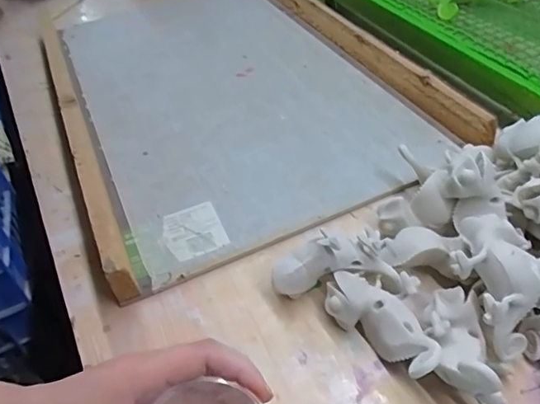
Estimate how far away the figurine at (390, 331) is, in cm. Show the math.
Endpoints: (327, 283), (436, 366)
Physical size ≈ 9.9 cm
Size in the image = √((436 - 327)² + (366 - 283)²) = 137 px
Focal length ≈ 470 px
Distance = focal length · physical size / size in the image = 470 · 9.9 / 137 = 34.0 cm
